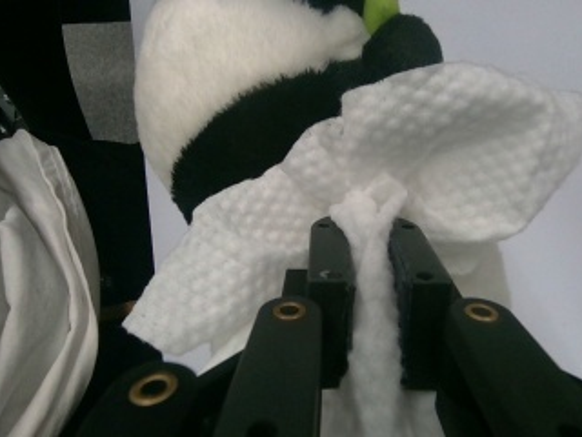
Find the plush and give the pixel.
(x=237, y=55)
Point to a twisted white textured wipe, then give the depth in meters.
(x=446, y=137), 0.093 m
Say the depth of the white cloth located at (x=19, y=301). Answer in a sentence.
I'd estimate 0.266 m.
